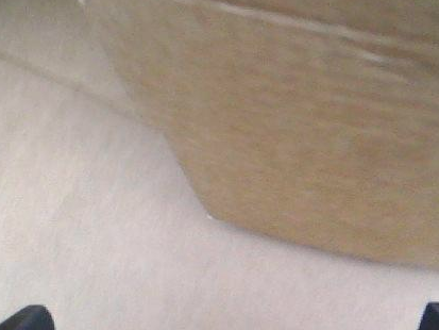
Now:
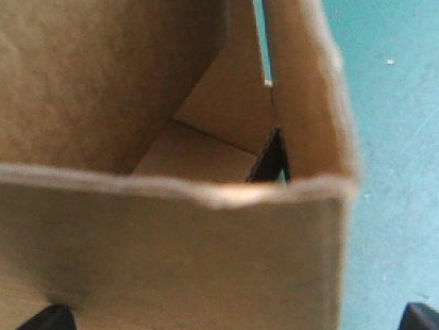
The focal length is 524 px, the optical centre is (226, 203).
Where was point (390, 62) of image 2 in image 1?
out of view
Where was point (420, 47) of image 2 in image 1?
out of view
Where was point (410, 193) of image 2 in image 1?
out of view
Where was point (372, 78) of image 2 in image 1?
out of view
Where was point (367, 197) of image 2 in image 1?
out of view
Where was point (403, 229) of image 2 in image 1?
out of view
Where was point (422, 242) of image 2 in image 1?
out of view
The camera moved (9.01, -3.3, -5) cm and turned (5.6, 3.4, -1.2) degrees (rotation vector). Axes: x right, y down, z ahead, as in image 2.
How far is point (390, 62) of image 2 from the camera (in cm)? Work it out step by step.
In image 1: out of view, so can't triangulate
Estimated depth ~ 26.2 cm
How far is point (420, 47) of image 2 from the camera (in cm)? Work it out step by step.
In image 1: out of view, so can't triangulate
Estimated depth ~ 26.1 cm
